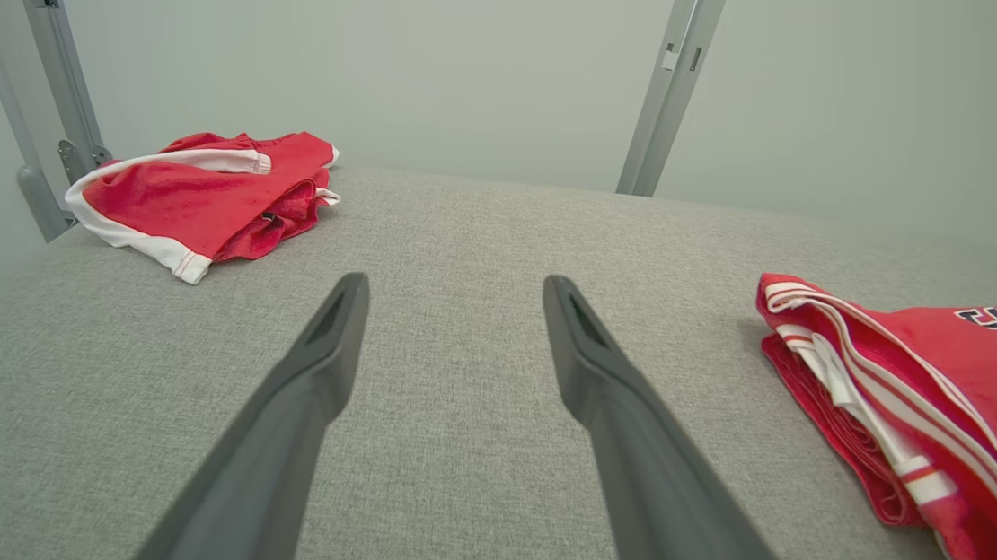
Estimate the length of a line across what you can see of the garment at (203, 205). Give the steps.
Real size: about 22.9 cm
Opposite edges: (106, 240), (336, 159)
Apparent size = sqrt((336 - 106)^2 + (240 - 159)^2) = 244 px
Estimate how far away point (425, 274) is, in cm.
31.3
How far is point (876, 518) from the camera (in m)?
0.19
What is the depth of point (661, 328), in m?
0.28
